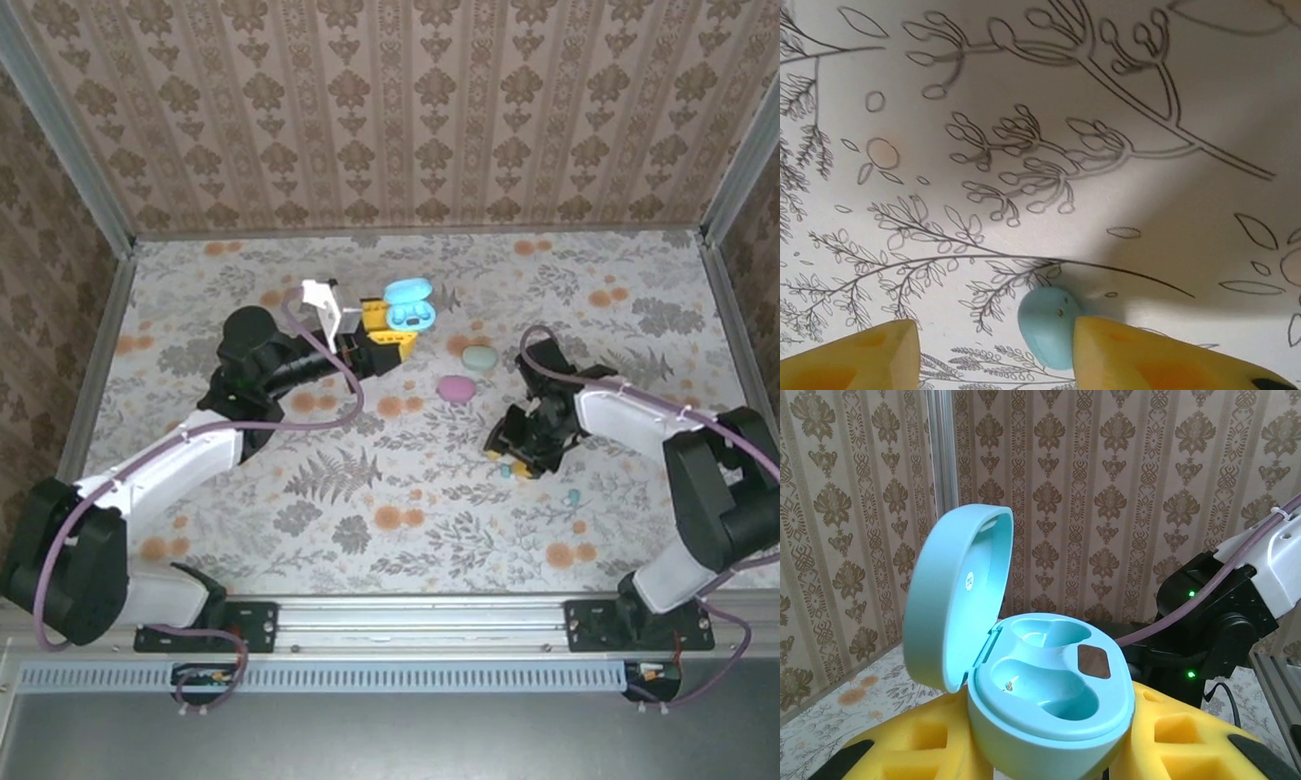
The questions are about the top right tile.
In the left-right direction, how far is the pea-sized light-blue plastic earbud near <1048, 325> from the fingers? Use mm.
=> right by 12
